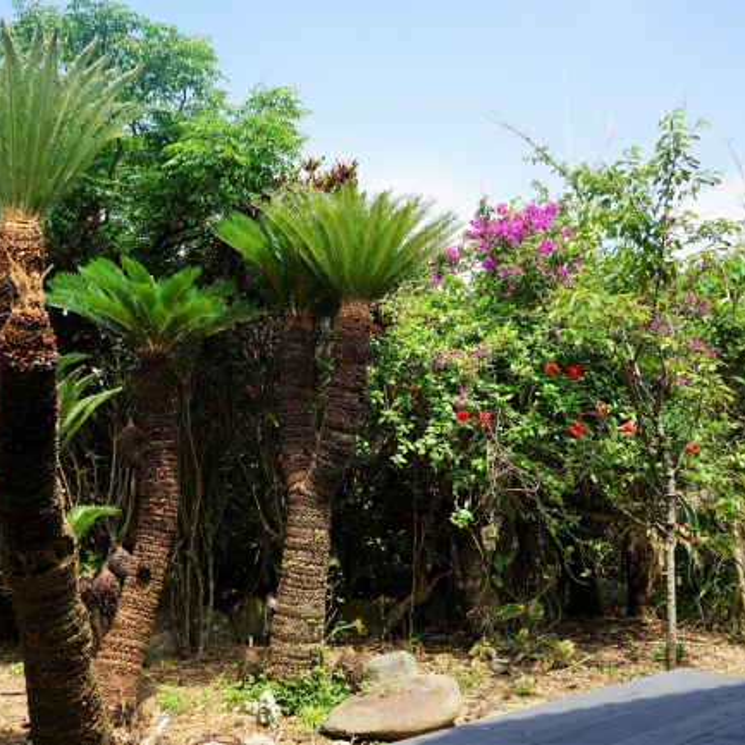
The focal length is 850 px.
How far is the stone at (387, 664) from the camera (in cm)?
587.1
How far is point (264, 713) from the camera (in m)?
5.133
